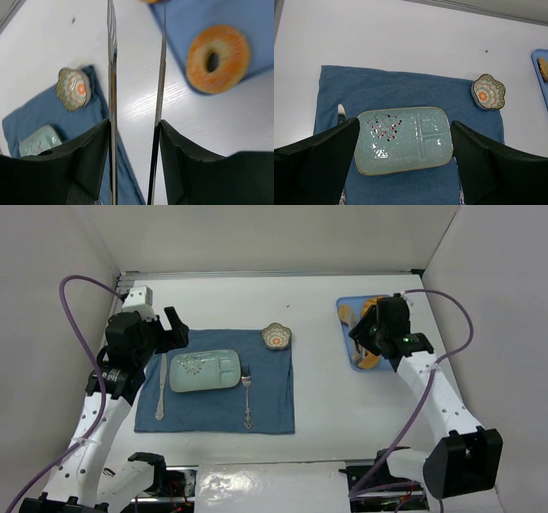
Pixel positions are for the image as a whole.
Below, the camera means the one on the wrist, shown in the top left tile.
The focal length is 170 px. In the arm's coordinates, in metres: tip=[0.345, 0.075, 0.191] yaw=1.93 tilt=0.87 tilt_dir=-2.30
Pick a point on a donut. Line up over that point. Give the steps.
Donut: pixel (233, 55)
Spot straight below the gripper: (185, 101)
Gap right in the picture ~ 0.072 m
Gap up in the picture ~ 0.070 m
Picture right, in the arm's axes = (cos(yaw), sin(yaw)) = (cos(1.93), sin(1.93)) = (-0.352, 0.936)
Picture up, in the arm's axes = (-sin(yaw), cos(yaw)) = (-0.936, -0.352)
Move = gap right * picture right + gap up * picture up = 0.072 * (-0.352, 0.936) + 0.070 * (-0.936, -0.352) = (-0.091, 0.043) m
Goal = tip + move = (0.345, 0.075) + (-0.091, 0.043) = (0.254, 0.118) m
Distance to move = sqrt((-0.091)**2 + 0.043**2) = 0.101 m
Already lined up (within 0.02 m)? 0.101 >= 0.02, so no
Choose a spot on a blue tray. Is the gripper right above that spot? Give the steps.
Blue tray: pixel (222, 17)
Spot straight below the gripper: (185, 101)
Gap right in the picture ~ 0.054 m
Gap up in the picture ~ 0.133 m
Picture right, in the arm's axes = (cos(yaw), sin(yaw)) = (cos(1.93), sin(1.93)) = (-0.352, 0.936)
Picture up, in the arm's axes = (-sin(yaw), cos(yaw)) = (-0.936, -0.352)
Move = gap right * picture right + gap up * picture up = 0.054 * (-0.352, 0.936) + 0.133 * (-0.936, -0.352) = (-0.143, 0.004) m
Goal = tip + move = (0.345, 0.075) + (-0.143, 0.004) = (0.202, 0.079) m
Distance to move = sqrt((-0.143)**2 + 0.004**2) = 0.143 m
Lined up (within 0.02 m)? 0.143 >= 0.02, so no
